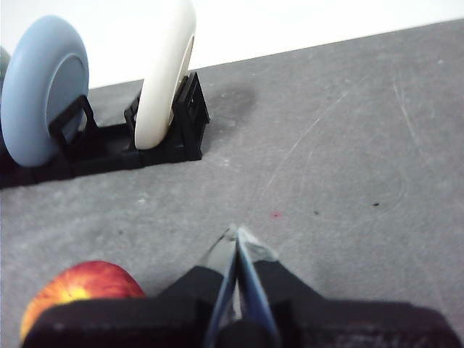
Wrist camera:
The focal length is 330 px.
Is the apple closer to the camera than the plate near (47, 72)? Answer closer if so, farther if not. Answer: Closer.
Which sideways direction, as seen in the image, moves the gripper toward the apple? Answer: Left.
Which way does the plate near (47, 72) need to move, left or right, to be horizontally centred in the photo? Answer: Right.
